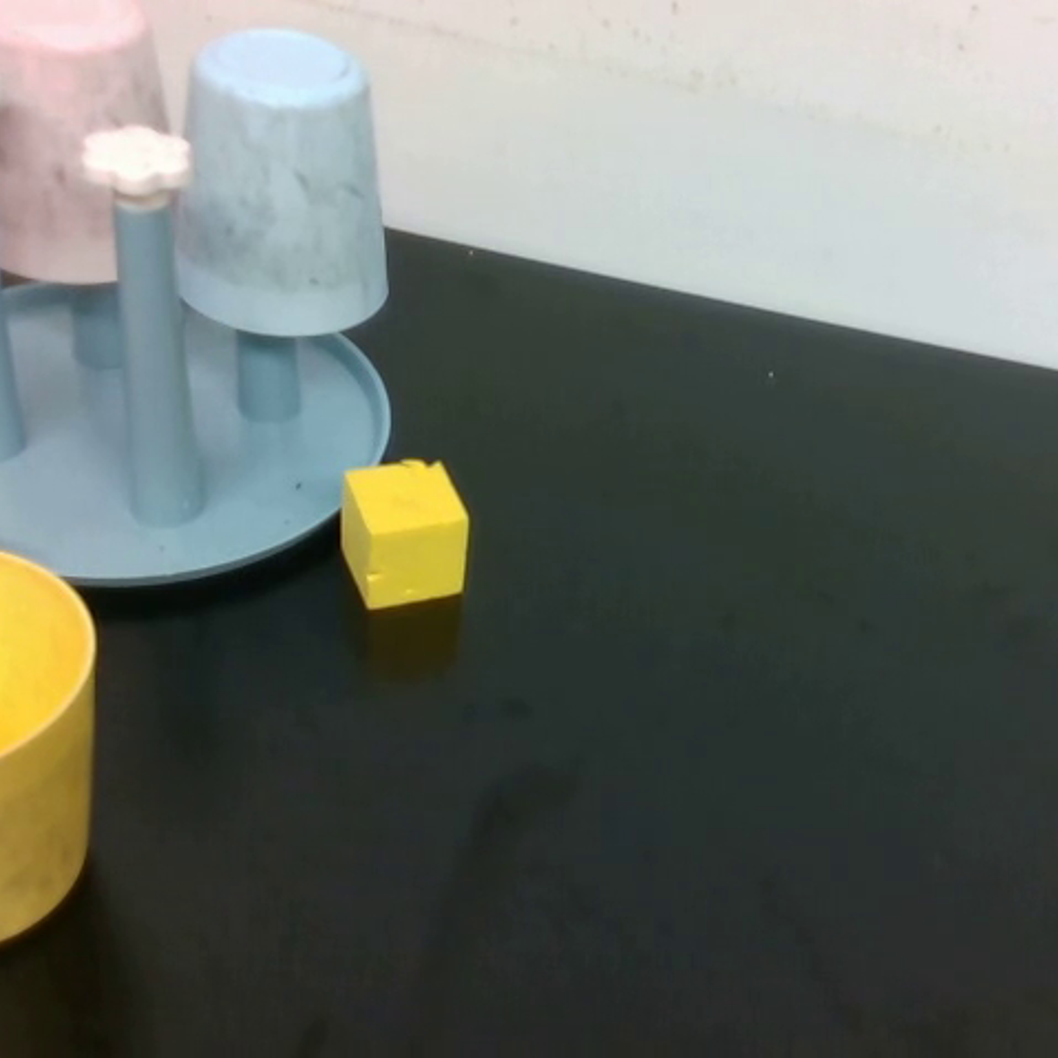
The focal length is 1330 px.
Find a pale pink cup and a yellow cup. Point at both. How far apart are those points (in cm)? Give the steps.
Pale pink cup: at (76, 65), depth: about 41.1 cm
Yellow cup: at (32, 639), depth: about 35.6 cm
Gap in the image plane: about 17.2 cm
Depth gap = 41.1 - 35.6 = 5.5 cm
Total distance = sqrt(gap in the image plane^2 + depth gap^2) = sqrt(17.2^2 + 5.5^2) = 18.1 cm
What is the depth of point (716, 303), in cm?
64.4
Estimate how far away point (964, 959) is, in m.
0.403
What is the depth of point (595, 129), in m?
0.615
